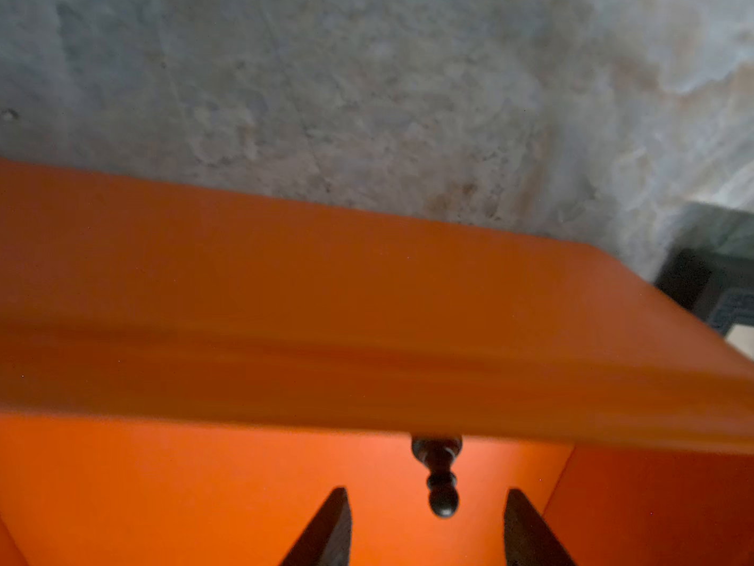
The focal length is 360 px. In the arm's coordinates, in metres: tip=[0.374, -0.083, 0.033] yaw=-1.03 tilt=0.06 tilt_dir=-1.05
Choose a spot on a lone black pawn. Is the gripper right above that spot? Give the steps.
Lone black pawn: at (442, 478)
Going straight down, the gripper lands at: (422, 496)
Gap right in the image ≈ 0.006 m
Gap up in the image ≈ 0.002 m
Image right, in the arm's axes = (cos(yaw), sin(yaw)) = (cos(-1.03), sin(-1.03)) = (0.515, -0.857)
Image up, in the arm's axes = (-sin(yaw), cos(yaw)) = (0.857, 0.515)
Move = gap right * image right + gap up * image up = 0.006 * (0.515, -0.857) + 0.002 * (0.857, 0.515) = (0.005, -0.004) m
Target = tip + move = (0.374, -0.083) + (0.005, -0.004) = (0.379, -0.087) m
Distance to move = sqrt(0.005^2 + (-0.004)^2) = 0.006 m
Lined up (within 0.02 m)? 0.006 < 0.02, so yes
